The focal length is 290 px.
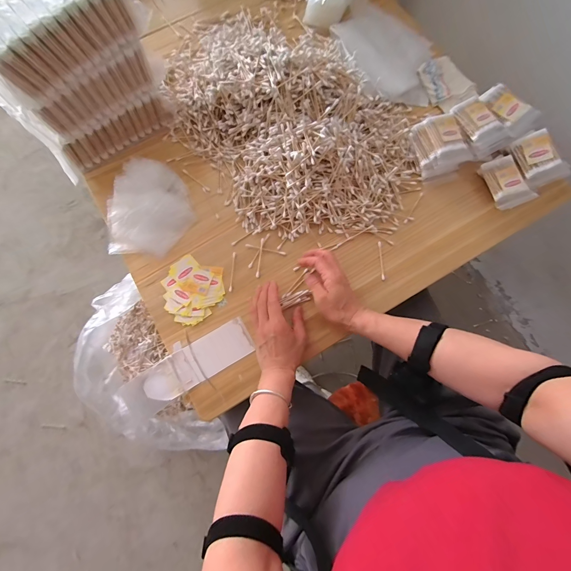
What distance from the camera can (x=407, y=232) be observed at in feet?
1.609

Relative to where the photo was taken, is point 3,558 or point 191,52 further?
point 3,558

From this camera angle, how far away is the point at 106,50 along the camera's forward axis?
0.419 m

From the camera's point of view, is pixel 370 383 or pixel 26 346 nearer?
pixel 370 383

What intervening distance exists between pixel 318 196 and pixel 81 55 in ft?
1.279

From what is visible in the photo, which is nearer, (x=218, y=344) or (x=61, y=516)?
(x=218, y=344)

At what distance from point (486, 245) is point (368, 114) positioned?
29.8 cm

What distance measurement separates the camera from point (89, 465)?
0.950 m

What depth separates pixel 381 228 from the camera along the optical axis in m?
0.500

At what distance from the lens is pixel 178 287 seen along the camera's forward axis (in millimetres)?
487

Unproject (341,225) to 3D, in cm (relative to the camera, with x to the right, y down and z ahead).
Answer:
(9.6, -10.4, 49.9)

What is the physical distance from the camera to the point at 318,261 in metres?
0.428

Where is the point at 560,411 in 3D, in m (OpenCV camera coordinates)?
(0.237, 0.109, 0.250)

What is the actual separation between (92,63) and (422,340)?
597 millimetres

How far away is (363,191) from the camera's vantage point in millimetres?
493

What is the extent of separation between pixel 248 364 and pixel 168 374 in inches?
5.02

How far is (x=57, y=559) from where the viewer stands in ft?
3.036

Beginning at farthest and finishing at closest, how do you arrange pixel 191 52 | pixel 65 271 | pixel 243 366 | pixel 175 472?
1. pixel 65 271
2. pixel 175 472
3. pixel 191 52
4. pixel 243 366

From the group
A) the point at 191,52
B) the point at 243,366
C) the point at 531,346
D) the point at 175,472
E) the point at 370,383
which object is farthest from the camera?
the point at 175,472

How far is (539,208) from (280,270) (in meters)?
0.422

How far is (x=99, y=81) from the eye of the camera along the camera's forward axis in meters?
0.442

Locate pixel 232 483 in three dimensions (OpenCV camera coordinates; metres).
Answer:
(-0.055, 0.205, 0.300)

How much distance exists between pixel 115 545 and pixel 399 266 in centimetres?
119.3
